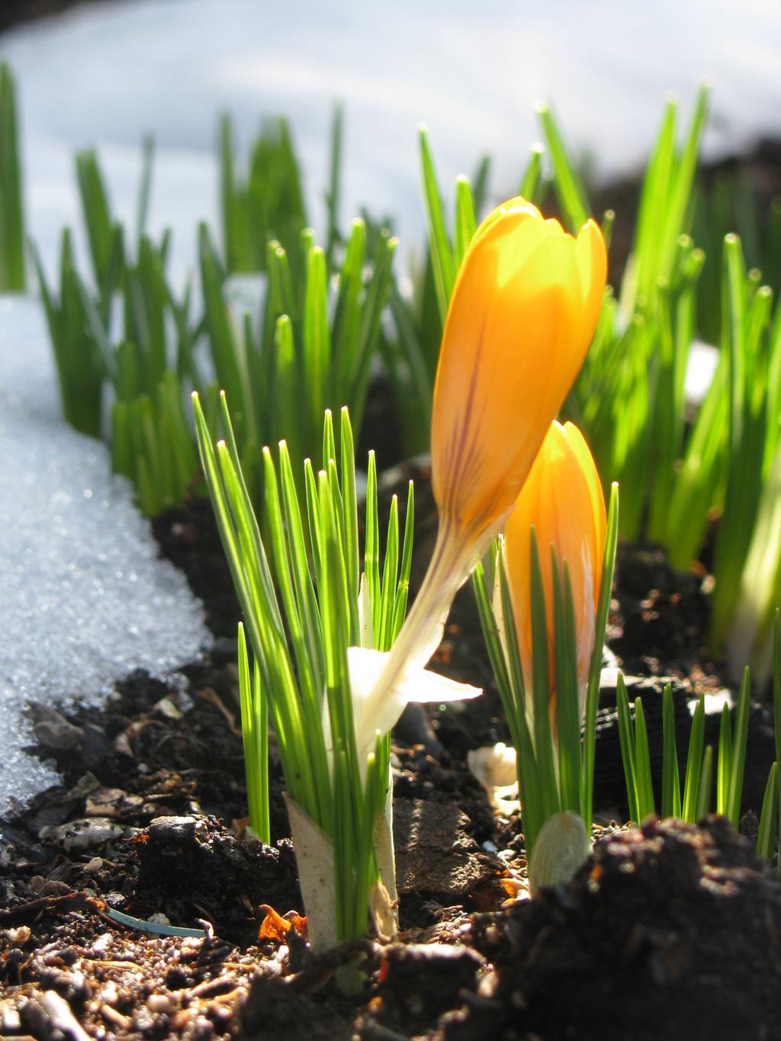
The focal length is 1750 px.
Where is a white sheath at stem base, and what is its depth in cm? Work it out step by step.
Position in the image: (313, 875)
Endpoints: (287, 792), (328, 949)
Size in the image = √((328 − 287)² + (949 − 792)²) = 162 px
Actual size ≈ 2.5 cm
Depth = focal length × actual size / size in the image = 1750 × 2.5 / 162 = 27.0 cm
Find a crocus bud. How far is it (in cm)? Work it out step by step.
Position in the image: (499, 393)
Endpoints: (378, 698), (549, 223)
Size in the image = √((549 − 378)² + (698 − 223)²) = 505 px
Actual size ≈ 7.2 cm
Depth = focal length × actual size / size in the image = 1750 × 7.2 / 505 = 25.0 cm
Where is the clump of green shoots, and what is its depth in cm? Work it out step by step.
Position in the image: (315, 661)
Endpoints: (223, 395), (348, 936)
Size in the image = √((348 − 223)² + (936 − 395)²) = 555 px
Actual size ≈ 8.4 cm
Depth = focal length × actual size / size in the image = 1750 × 8.4 / 555 = 26.5 cm
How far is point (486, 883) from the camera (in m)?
0.30
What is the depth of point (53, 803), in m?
0.33
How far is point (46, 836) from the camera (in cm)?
31.7
